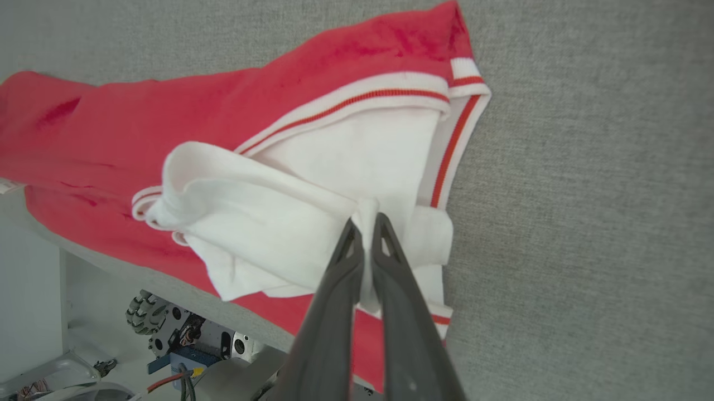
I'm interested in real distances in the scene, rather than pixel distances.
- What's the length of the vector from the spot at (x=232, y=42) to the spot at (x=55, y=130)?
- The vector from the spot at (x=232, y=42) to the spot at (x=55, y=130) has a length of 7.7 inches.
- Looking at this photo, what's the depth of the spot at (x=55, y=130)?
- From the lens, the spot at (x=55, y=130) is about 8.7 inches away.
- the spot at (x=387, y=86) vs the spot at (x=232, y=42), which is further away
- Checking the spot at (x=387, y=86) against the spot at (x=232, y=42), the farther from the camera turns out to be the spot at (x=232, y=42).
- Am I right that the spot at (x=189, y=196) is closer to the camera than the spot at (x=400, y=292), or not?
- nope
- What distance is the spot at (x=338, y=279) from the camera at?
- The spot at (x=338, y=279) has a depth from the camera of 2.9 inches.
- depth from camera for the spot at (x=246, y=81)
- The camera sees the spot at (x=246, y=81) at a depth of 5.9 inches.
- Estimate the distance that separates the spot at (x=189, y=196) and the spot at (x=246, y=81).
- As the crow flies, the spot at (x=189, y=196) to the spot at (x=246, y=81) is 2.8 inches.
